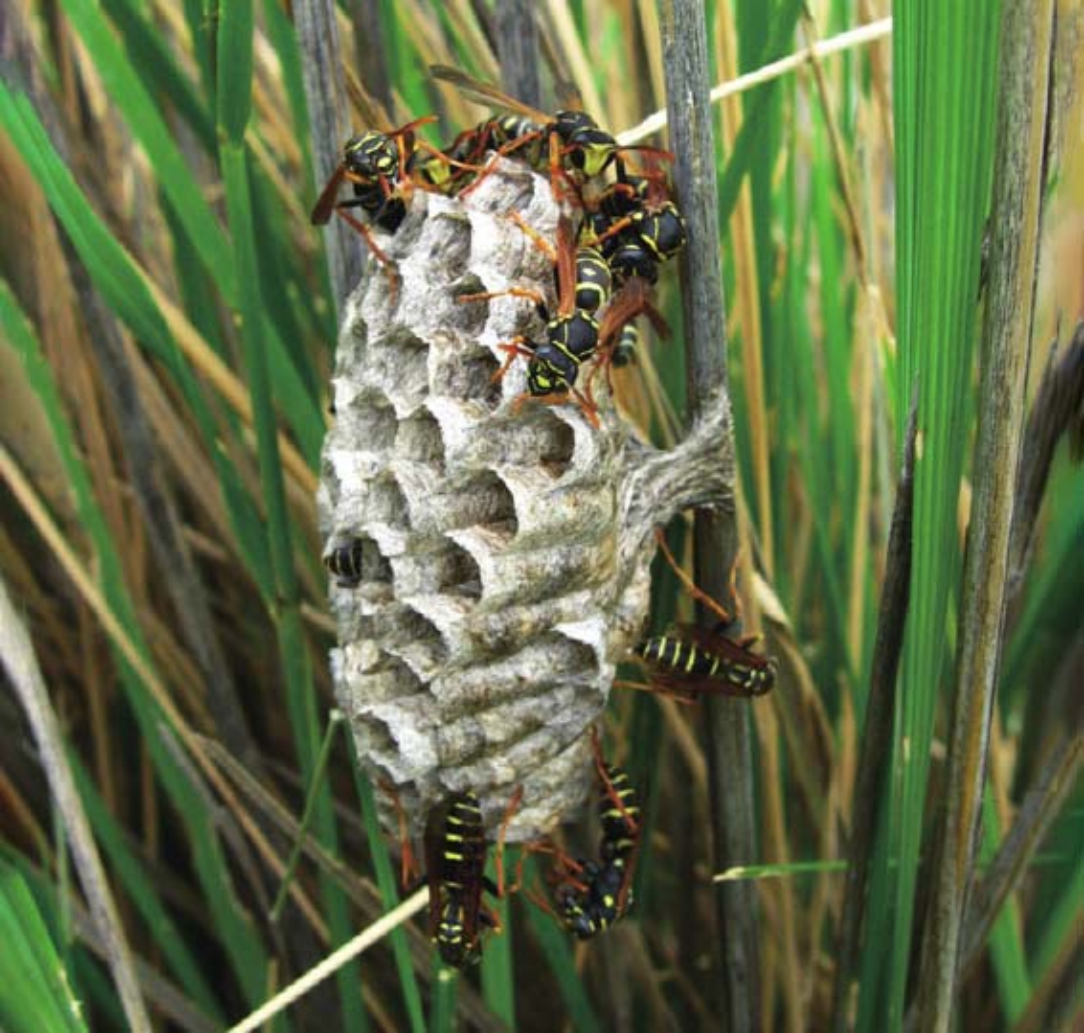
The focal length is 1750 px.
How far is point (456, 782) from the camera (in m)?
0.16
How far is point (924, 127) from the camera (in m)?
0.13
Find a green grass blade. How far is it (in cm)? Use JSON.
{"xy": [265, 445], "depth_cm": 17.0}
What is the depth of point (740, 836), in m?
0.18
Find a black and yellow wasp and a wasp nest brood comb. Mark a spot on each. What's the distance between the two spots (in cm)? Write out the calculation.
Black and yellow wasp: at (542, 135), depth ≈ 16.4 cm
Wasp nest brood comb: at (481, 518), depth ≈ 15.8 cm
Gap in the image plane ≈ 3.6 cm
Depth gap = 16.4 − 15.8 = 0.6 cm
Total distance = √(gap in the image plane² + depth gap²) = √(3.6² + 0.6²) = 3.6 cm
